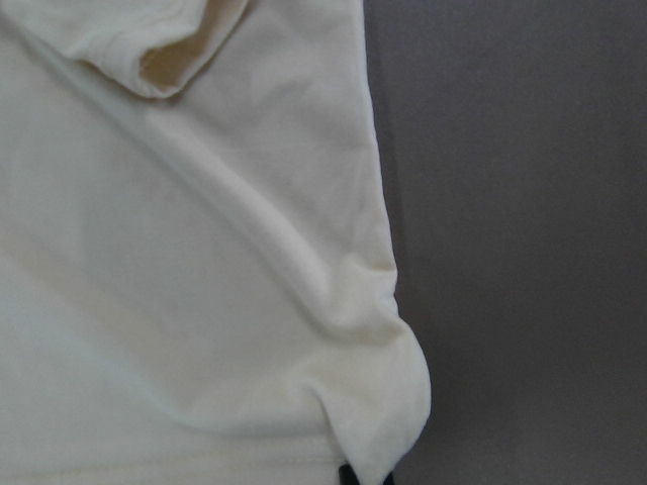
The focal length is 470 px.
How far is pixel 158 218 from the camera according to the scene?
167 mm

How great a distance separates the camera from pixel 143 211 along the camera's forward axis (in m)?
0.168

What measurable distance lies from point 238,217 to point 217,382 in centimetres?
6.0

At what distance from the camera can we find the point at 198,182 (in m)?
0.165

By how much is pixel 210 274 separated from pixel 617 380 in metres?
0.147

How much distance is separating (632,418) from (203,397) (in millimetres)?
152

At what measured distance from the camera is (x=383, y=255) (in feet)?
0.532

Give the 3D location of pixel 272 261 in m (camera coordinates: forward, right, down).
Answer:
(0.164, -0.018, 0.007)

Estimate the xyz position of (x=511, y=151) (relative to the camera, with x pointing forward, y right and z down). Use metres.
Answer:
(0.161, 0.064, -0.031)

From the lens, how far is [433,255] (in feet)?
0.540

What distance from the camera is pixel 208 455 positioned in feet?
0.560

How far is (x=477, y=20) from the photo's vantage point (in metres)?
0.160

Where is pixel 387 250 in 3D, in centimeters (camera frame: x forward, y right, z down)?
(16.2, 2.2, 0.3)

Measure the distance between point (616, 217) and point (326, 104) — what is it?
0.351 ft

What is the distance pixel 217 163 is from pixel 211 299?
4.9 centimetres

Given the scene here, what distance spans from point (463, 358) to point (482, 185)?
61mm

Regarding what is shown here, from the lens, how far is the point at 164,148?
0.164 meters

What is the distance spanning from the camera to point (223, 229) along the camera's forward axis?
16.5 centimetres
